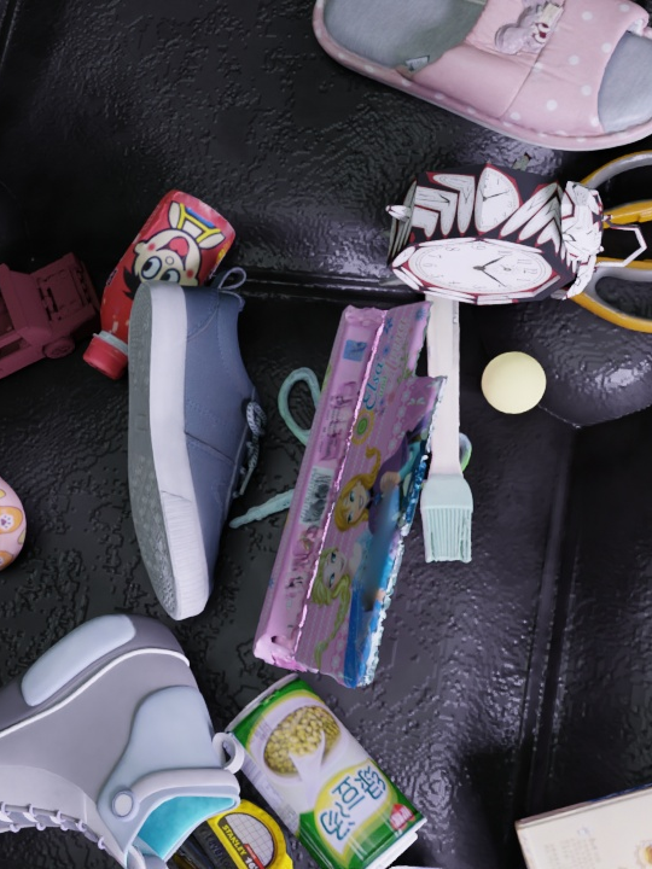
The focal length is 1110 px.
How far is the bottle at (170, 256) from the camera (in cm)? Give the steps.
Edges: (211, 207), (97, 370)
Real size across the line of sight ≈ 14.4 cm
Apparent size = √((211 − 97)² + (370 − 207)²) = 199 px
Distance = focal length × real size ÷ apparent size = 1110 × 14.4 ÷ 199 = 80.3 cm
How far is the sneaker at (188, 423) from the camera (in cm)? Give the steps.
Edges: (194, 286), (194, 616)
Real size across the line of sight ≈ 22.4 cm
Apparent size = 616 − 286 = 330 px
Distance = focal length × real size ÷ apparent size = 1110 × 22.4 ÷ 330 = 75.3 cm
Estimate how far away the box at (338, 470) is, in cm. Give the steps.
Edges: (408, 303), (313, 672)
Real size across the line of sight ≈ 23.0 cm
Apparent size = √((408 − 313)² + (672 − 303)²) = 381 px
Distance = focal length × real size ÷ apparent size = 1110 × 23.0 ÷ 381 = 67.0 cm
